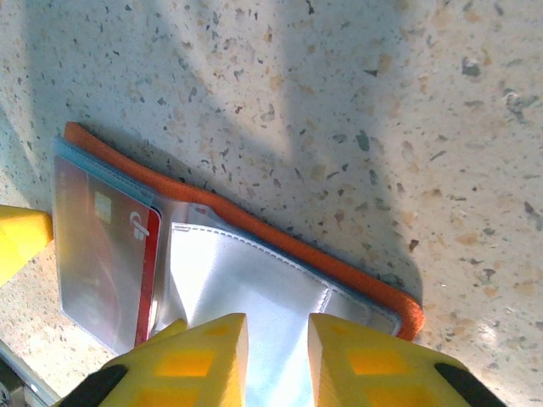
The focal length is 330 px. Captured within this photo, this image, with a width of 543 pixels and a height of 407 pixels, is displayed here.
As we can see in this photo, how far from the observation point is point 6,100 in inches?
6.01

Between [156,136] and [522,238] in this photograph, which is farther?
[156,136]

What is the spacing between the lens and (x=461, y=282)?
82 mm

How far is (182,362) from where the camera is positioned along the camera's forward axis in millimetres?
72

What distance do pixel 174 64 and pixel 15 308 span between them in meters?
0.226

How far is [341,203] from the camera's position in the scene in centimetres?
9.1

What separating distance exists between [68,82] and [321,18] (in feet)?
0.343

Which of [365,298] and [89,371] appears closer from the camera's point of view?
[365,298]

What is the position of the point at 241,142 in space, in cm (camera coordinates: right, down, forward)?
(-0.9, -1.9, 10.0)

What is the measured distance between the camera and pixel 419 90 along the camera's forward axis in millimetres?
74

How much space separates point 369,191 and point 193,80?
6.2 cm

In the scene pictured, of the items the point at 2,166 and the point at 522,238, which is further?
the point at 2,166

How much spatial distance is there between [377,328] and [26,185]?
0.179m

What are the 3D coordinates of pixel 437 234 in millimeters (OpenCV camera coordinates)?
(41, 7, 81)

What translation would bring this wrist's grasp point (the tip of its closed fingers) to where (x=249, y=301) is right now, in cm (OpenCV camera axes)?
(-0.9, -0.5, 1.2)

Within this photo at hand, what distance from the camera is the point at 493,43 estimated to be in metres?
0.065

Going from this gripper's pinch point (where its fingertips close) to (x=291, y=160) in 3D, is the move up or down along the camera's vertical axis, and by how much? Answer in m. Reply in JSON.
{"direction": "up", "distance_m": 0.048}

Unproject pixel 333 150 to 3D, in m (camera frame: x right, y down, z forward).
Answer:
(0.016, -0.015, 0.087)

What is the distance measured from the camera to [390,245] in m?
0.088

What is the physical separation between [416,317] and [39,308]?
0.738 feet

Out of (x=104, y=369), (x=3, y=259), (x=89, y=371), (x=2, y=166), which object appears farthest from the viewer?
(x=89, y=371)

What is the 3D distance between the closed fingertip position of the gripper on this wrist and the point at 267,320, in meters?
0.012

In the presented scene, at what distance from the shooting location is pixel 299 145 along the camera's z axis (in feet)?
0.299

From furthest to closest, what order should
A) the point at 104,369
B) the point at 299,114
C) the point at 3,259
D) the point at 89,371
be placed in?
the point at 89,371 → the point at 3,259 → the point at 299,114 → the point at 104,369

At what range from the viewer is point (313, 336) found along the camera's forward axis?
0.083 metres

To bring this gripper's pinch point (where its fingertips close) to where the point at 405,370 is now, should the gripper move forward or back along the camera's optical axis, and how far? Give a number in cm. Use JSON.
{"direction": "back", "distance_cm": 3.1}
